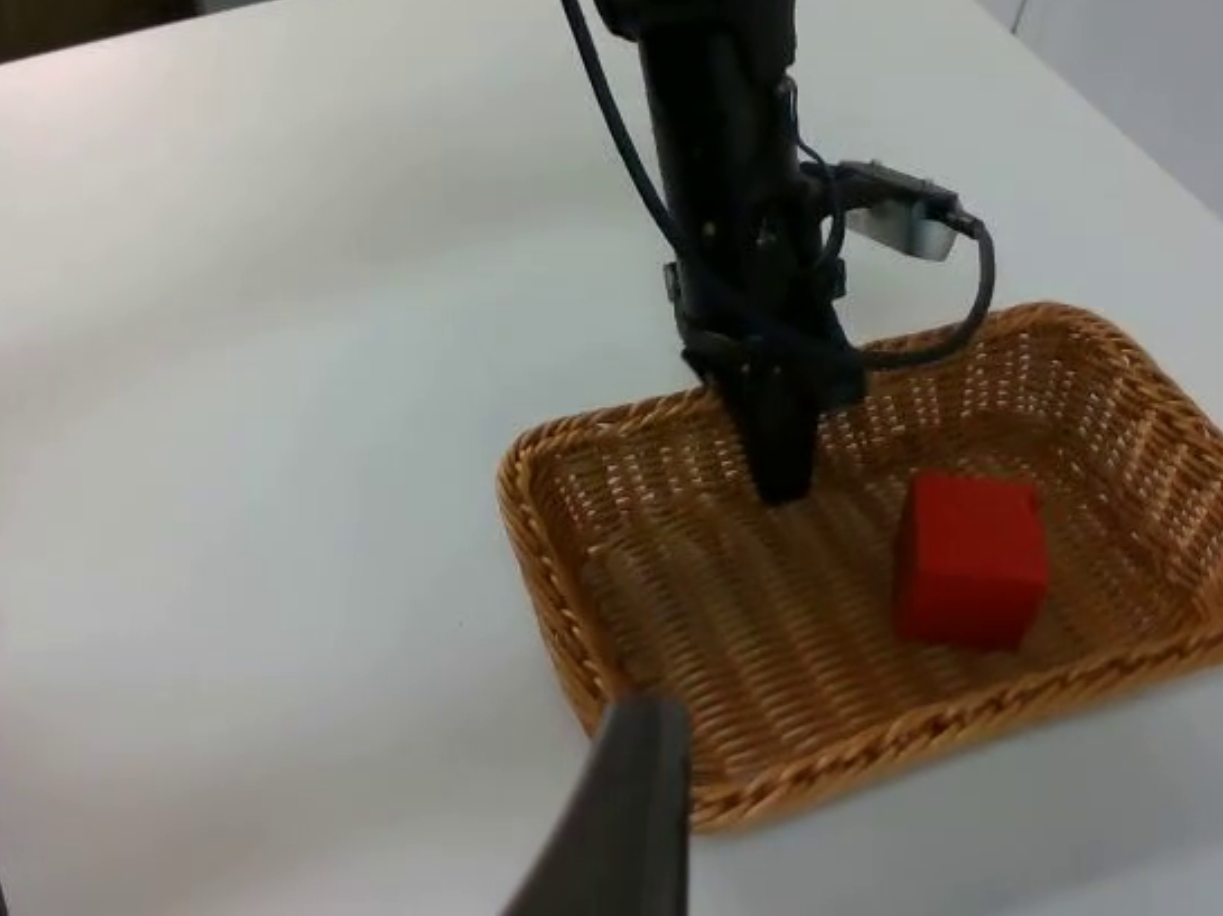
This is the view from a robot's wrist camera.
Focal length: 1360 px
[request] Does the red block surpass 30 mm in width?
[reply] yes
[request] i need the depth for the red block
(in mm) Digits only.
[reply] 540
